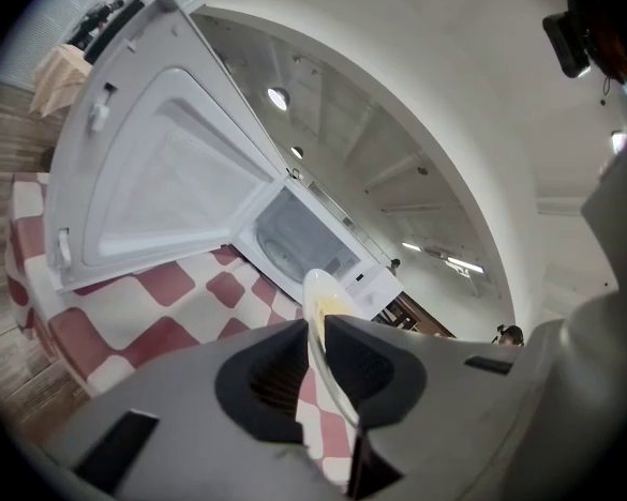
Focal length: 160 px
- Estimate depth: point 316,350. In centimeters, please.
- 10.6 cm
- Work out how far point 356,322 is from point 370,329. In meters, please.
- 0.012 m
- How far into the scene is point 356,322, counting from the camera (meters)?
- 0.094 m
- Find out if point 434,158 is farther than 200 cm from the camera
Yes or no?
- no
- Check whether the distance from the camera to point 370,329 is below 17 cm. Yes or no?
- yes
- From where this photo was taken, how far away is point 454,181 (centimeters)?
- 110.9 cm
